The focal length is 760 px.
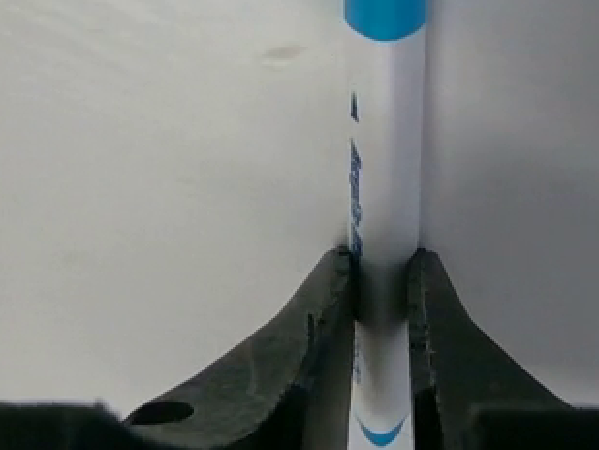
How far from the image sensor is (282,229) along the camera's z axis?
14.9cm

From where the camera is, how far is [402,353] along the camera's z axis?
0.15 m

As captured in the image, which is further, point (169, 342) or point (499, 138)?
point (169, 342)

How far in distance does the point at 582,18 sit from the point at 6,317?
13.2 cm

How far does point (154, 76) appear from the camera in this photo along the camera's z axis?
0.13 metres

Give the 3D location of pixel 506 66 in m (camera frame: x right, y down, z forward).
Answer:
(0.035, -0.026, 0.123)

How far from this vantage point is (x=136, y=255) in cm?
15.8

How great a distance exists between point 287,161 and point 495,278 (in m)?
0.05

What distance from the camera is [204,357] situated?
0.17m

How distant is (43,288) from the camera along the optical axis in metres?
0.17

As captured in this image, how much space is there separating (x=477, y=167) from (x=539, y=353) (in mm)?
48

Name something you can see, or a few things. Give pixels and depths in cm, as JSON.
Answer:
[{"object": "white blue-capped pen", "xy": [390, 84], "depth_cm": 11.9}, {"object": "white desk", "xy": [47, 101], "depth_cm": 14.0}]

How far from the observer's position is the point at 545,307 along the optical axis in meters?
0.15

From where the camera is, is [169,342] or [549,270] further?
[169,342]

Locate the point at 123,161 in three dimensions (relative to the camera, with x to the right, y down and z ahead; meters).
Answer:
(-0.032, -0.012, 0.145)

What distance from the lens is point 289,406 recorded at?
79 mm

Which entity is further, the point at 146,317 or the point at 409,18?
the point at 146,317
